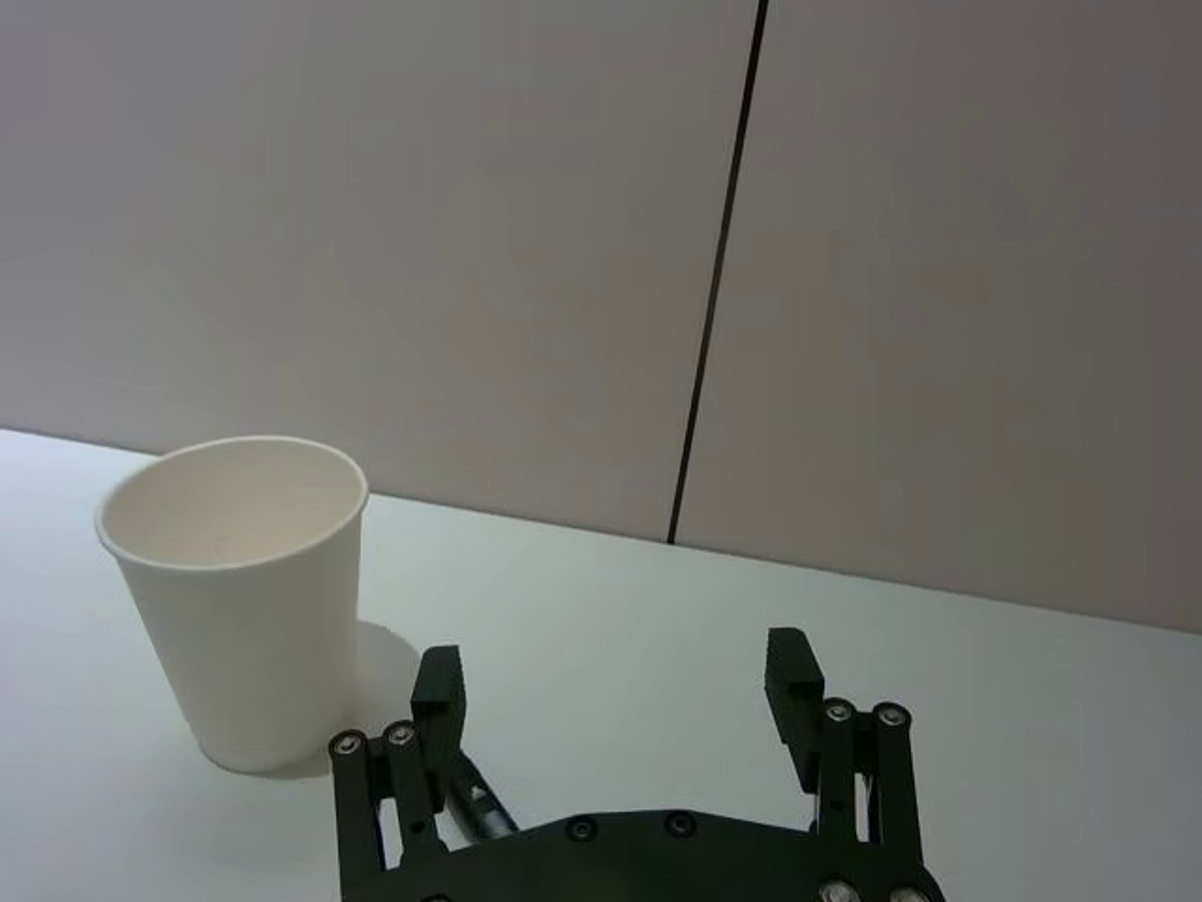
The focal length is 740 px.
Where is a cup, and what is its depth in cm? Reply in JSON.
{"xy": [231, 536], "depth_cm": 30.4}
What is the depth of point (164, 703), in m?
0.328
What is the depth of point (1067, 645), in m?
0.394
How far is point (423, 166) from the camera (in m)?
0.372
